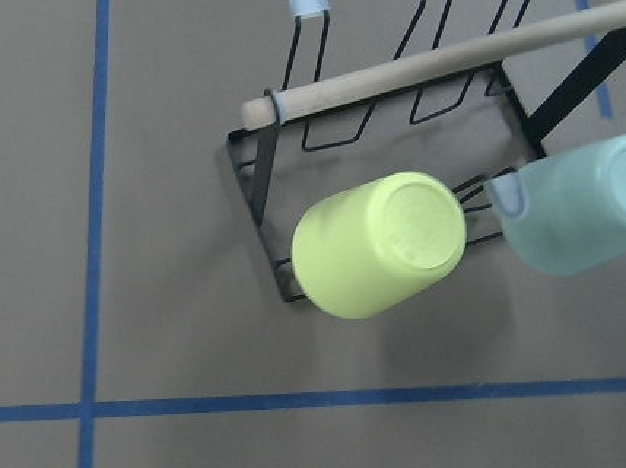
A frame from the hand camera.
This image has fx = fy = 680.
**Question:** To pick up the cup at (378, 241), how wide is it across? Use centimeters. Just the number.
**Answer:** 6.2

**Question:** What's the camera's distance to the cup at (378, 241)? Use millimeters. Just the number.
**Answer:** 327

